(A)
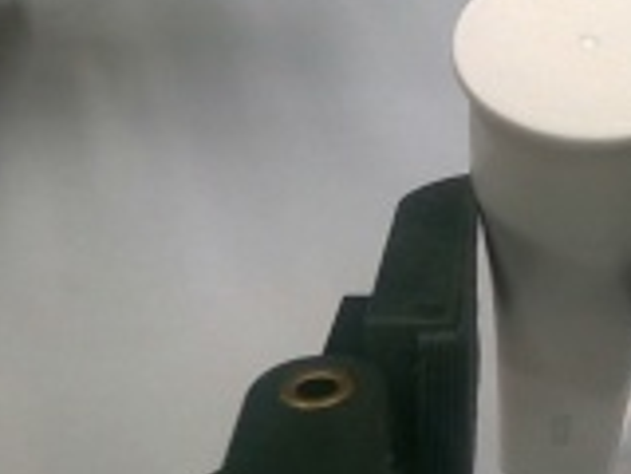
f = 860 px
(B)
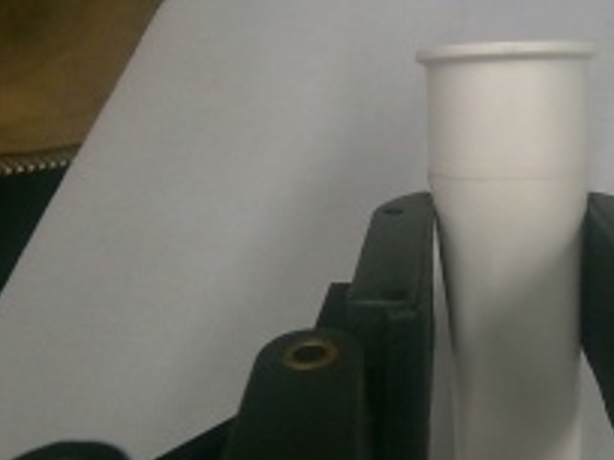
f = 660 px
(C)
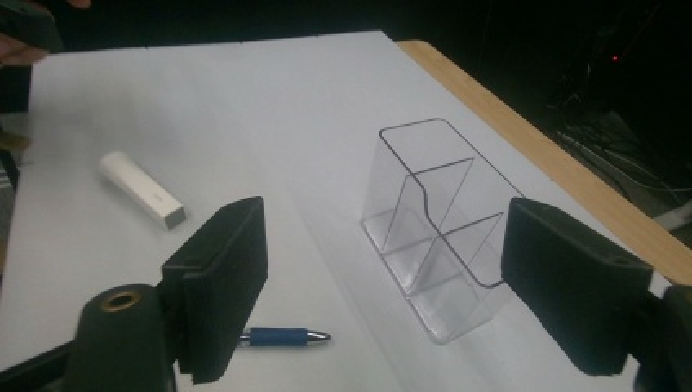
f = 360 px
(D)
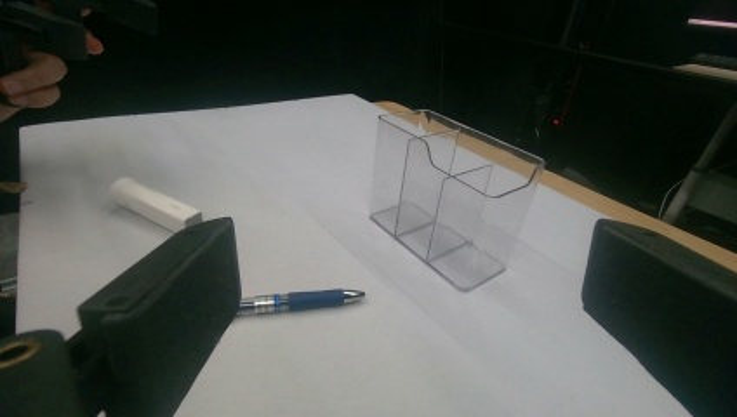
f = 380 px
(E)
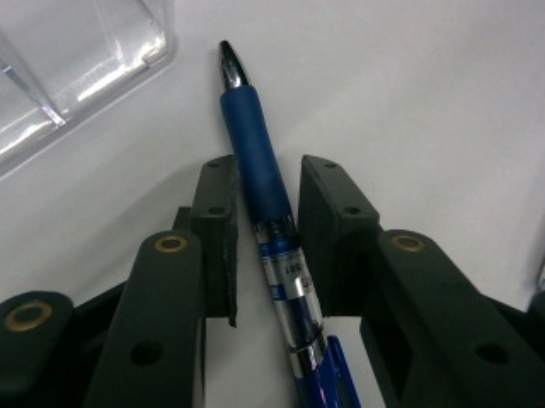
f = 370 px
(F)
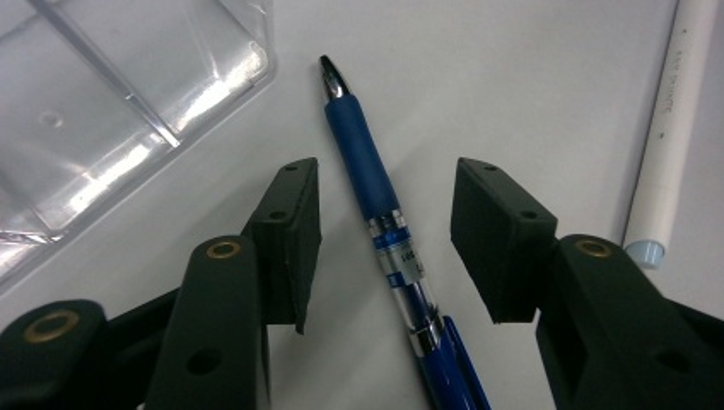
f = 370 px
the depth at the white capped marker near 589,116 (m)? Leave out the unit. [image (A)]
0.073

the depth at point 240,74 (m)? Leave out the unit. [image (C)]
0.479

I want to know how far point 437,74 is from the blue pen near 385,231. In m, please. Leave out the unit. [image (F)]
0.063

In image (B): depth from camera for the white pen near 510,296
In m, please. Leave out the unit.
0.086

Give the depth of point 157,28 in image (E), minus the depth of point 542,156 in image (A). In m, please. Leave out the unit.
0.037

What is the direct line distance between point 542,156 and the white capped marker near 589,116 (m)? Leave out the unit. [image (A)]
0.006

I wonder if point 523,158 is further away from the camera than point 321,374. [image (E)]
yes

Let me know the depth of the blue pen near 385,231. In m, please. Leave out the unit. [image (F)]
0.112

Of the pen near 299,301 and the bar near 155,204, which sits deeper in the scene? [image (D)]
bar

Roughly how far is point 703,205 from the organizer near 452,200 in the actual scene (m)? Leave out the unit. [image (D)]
1.691

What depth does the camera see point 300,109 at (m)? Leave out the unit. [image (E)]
0.120

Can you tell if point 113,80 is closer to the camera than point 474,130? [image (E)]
yes

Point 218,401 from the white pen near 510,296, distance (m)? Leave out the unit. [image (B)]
0.069

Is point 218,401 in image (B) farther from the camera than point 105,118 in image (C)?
no

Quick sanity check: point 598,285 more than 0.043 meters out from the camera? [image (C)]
yes

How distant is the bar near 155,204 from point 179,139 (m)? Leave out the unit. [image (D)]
0.204

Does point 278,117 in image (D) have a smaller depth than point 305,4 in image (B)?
no

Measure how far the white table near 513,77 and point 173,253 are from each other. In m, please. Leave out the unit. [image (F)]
0.133

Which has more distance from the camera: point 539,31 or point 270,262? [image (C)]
point 539,31

